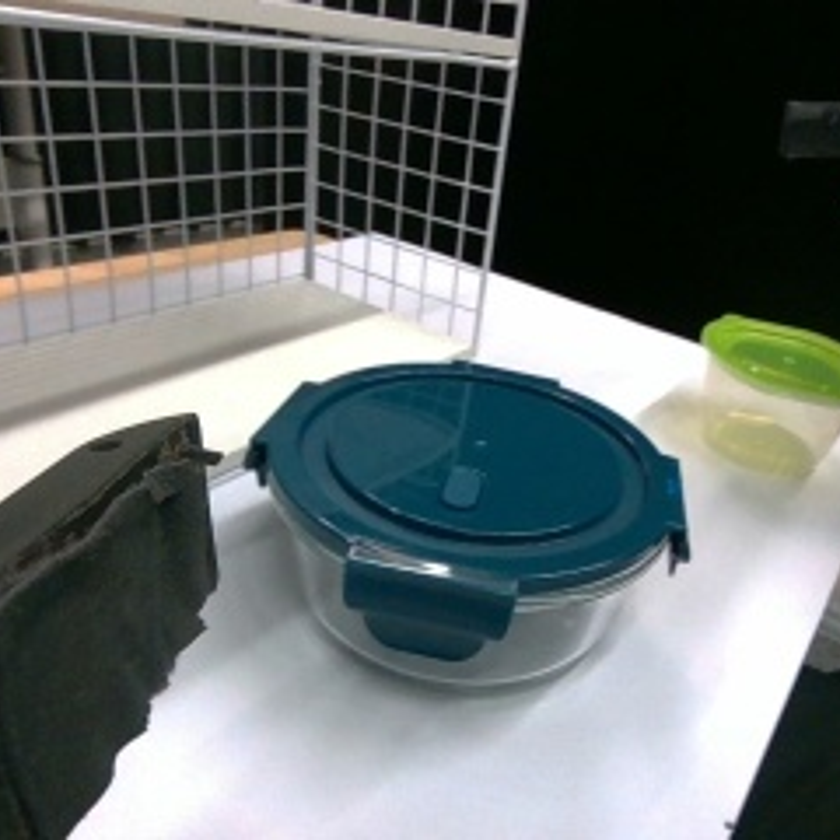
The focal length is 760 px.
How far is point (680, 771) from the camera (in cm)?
25.1
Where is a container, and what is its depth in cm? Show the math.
Position in the image: (477, 498)
Edges: (299, 543), (681, 495)
Span in pixels = sqrt((681 - 299)**2 + (543 - 495)**2) = 385 px
True span ~ 13.4 cm
Depth = focal length * true span / span in pixels = 760 * 13.4 / 385 = 26.5 cm
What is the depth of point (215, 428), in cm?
36.6
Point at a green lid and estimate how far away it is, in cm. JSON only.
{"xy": [799, 355], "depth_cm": 45.9}
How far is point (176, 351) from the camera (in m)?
0.428
